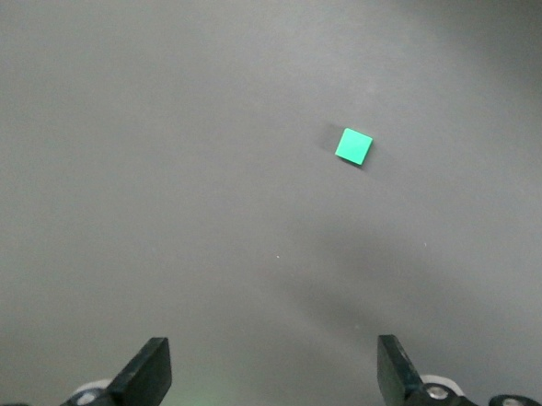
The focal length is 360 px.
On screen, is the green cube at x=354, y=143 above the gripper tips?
Yes.

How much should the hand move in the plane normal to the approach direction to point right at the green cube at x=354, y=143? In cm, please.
Shift 8.2 centimetres right and 14.0 centimetres up.

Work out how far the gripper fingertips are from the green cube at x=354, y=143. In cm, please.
34.2 centimetres, roughly.

